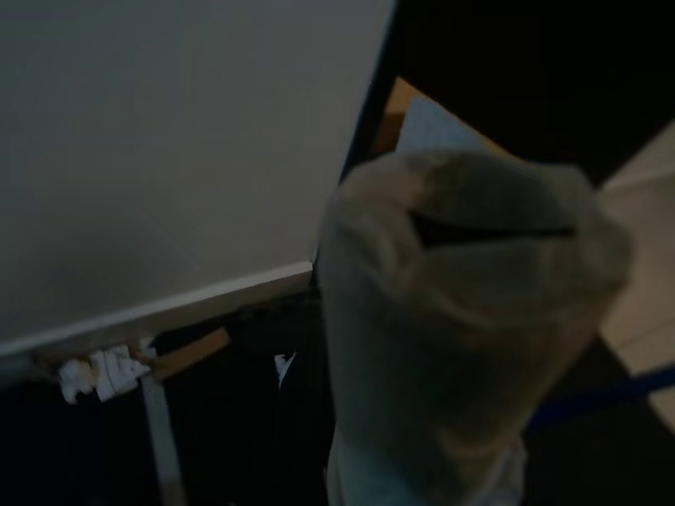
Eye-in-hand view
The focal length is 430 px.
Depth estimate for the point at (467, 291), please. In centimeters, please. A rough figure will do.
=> 8 cm
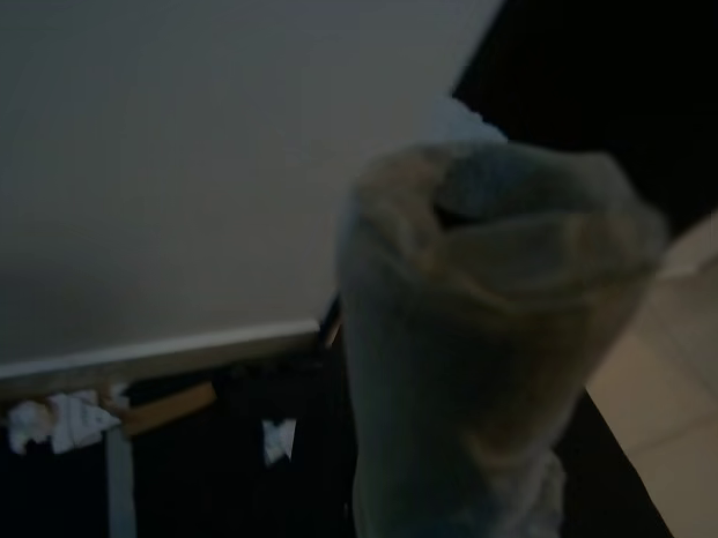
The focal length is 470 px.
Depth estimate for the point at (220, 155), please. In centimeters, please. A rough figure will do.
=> 39 cm
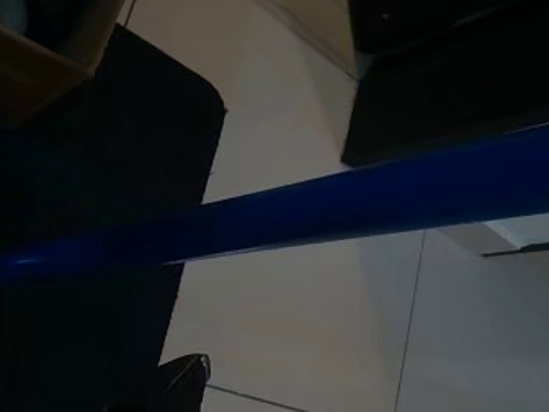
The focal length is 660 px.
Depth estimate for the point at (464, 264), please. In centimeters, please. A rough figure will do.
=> 103 cm
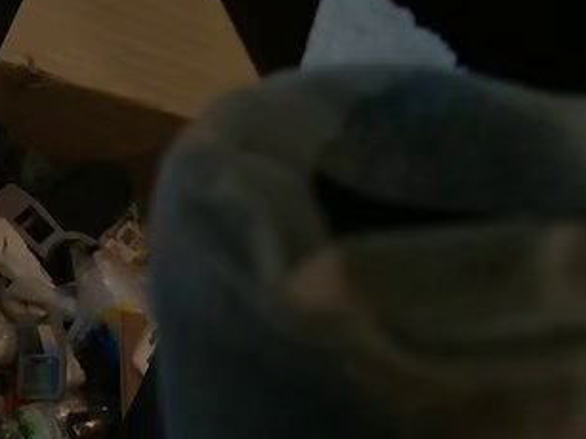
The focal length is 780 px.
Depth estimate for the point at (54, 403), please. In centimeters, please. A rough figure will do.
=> 71 cm
